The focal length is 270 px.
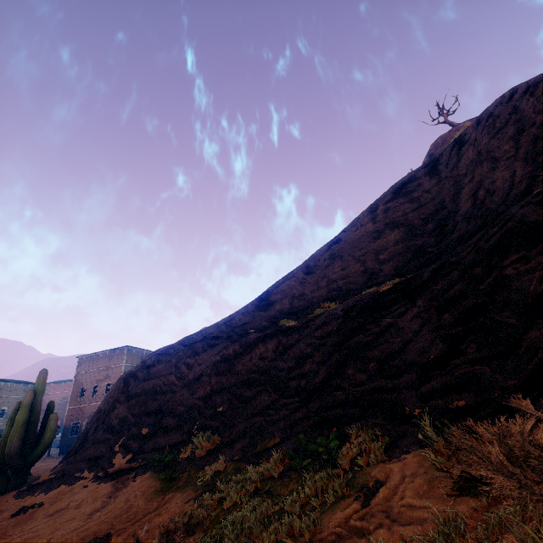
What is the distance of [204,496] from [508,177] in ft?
36.2

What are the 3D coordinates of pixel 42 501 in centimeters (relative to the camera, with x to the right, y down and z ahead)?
(-592, 596, 703)

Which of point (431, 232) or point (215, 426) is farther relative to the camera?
point (431, 232)

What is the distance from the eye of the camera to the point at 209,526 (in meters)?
3.98

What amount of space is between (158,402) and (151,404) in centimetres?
31

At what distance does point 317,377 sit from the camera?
7090mm

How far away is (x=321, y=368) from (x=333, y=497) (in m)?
4.20

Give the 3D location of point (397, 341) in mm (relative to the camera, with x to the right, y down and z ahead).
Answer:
(2772, 1540, 5973)

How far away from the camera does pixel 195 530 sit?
3359mm

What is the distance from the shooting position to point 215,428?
26.2 ft

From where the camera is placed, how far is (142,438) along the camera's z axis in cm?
911

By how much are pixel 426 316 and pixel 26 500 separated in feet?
37.9

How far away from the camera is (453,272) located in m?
6.16

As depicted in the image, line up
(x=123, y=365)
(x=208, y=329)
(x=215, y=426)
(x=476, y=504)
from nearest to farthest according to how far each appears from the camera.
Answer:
(x=476, y=504), (x=215, y=426), (x=208, y=329), (x=123, y=365)

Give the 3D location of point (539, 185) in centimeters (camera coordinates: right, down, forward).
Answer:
(654, -210, 663)

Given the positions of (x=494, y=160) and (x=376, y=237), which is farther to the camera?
(x=376, y=237)

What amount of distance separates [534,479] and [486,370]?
8.65ft

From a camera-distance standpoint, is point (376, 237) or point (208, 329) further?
point (208, 329)

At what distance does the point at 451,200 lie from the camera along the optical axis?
10820 mm

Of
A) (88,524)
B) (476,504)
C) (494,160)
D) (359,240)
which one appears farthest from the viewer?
(359,240)

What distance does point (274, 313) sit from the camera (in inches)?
550

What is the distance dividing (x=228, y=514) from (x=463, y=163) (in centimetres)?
1328

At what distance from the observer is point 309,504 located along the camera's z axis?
3434 mm
